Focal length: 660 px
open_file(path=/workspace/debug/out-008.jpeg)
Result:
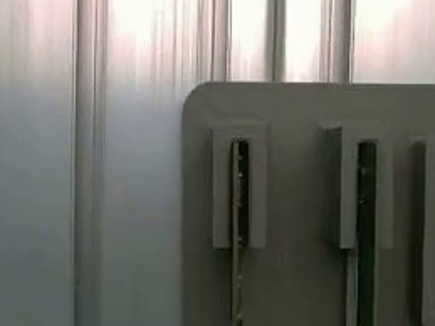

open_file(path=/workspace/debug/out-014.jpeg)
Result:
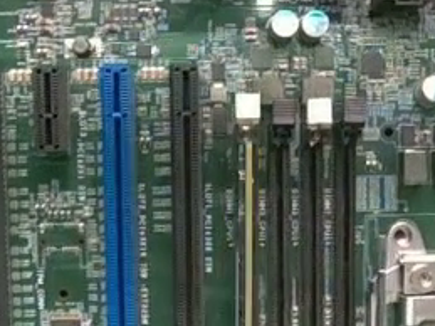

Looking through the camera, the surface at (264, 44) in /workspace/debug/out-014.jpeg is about 0.208 m away.
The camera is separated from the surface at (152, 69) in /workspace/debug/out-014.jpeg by 0.207 m.
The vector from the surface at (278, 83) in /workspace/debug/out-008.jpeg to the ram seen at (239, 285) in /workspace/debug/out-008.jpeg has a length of 0.064 m.
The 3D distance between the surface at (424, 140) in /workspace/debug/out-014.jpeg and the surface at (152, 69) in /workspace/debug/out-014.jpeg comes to 0.088 m.
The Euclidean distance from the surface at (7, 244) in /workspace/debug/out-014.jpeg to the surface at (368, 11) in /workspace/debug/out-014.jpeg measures 0.133 m.
